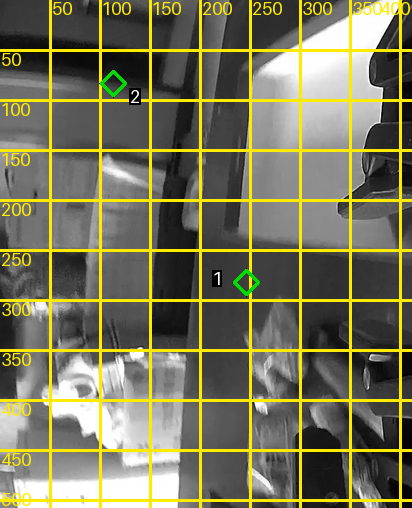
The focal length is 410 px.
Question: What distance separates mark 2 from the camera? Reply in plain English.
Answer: The distance from the camera to mark 2 comes out to 2.09 m.

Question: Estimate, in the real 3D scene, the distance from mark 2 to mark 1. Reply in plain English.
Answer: The vector from mark 2 to mark 1 has a length of 2.01 m.

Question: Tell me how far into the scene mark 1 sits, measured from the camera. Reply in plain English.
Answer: The distance between the lens and mark 1 is 0.43 m.

